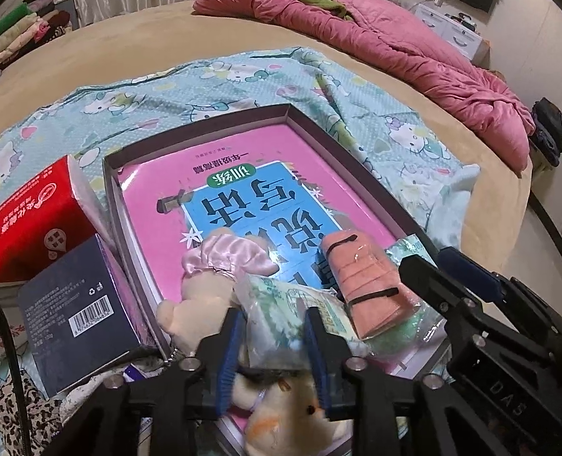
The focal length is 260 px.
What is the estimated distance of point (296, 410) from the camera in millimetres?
107

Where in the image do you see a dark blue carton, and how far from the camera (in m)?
[76, 311], 0.099 m

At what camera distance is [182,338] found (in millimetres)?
117

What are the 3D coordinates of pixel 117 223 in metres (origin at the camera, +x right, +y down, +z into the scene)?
(-0.127, -0.006, 0.172)

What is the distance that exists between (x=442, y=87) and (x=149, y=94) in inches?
25.07

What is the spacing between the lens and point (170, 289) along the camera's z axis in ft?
0.569

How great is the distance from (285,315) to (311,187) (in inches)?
6.27

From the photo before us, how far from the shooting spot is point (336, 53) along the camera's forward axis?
573mm

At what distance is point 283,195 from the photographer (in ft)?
0.787

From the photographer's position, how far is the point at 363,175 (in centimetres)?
24.8

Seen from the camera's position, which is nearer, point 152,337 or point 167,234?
point 152,337

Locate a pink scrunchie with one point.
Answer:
(227, 255)

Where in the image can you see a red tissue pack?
(17, 231)

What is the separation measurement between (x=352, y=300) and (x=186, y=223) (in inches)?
5.68

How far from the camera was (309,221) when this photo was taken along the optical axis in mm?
229

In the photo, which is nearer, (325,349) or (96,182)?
(325,349)

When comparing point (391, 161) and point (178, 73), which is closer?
point (391, 161)

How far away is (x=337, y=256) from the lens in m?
0.184

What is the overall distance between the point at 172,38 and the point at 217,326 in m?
0.742

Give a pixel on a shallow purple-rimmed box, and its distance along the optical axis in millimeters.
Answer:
(198, 131), 252 millimeters

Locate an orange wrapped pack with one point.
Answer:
[366, 286]

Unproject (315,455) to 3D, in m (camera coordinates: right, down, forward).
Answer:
(0.022, 0.137, 0.110)
